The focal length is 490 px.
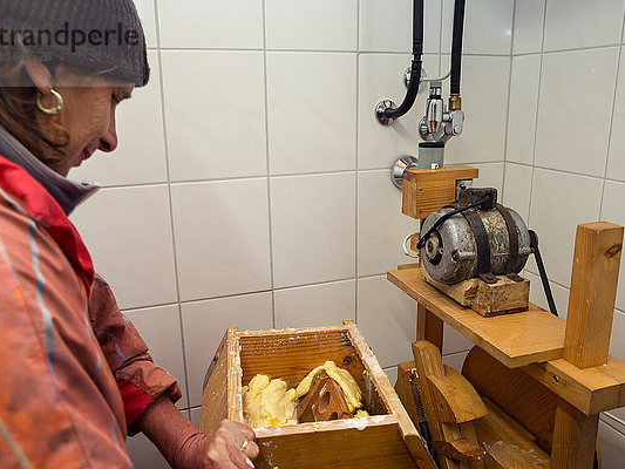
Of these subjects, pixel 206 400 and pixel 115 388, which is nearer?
pixel 115 388

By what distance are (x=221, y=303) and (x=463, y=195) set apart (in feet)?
2.26

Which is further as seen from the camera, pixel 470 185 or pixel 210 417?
pixel 470 185

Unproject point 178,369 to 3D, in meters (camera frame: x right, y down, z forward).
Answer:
(-0.35, 0.36, 1.29)

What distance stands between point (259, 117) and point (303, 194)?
0.75 ft

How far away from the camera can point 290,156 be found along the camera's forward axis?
1267mm

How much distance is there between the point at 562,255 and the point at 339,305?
63cm

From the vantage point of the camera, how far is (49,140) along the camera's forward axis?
0.49m

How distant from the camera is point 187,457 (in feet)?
2.48

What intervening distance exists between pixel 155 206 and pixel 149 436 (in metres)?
0.56

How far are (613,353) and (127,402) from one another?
44.6 inches

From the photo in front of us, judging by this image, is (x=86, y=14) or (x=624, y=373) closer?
(x=86, y=14)

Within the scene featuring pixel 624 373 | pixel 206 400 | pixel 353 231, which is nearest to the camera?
pixel 624 373

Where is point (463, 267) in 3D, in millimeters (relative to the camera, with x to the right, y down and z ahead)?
(285, 63, 913)

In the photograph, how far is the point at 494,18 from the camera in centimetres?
138

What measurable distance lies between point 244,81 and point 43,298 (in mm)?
924

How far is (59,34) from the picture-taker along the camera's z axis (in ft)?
1.45

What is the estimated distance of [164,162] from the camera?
3.85 feet

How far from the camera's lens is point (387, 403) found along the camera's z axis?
0.81m

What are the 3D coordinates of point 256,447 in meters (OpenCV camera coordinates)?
(-0.08, 0.31, 0.72)

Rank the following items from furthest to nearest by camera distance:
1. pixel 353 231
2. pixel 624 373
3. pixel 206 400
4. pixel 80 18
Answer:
pixel 353 231
pixel 206 400
pixel 624 373
pixel 80 18

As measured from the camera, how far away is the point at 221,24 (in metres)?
1.15

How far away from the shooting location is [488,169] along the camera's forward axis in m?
1.48
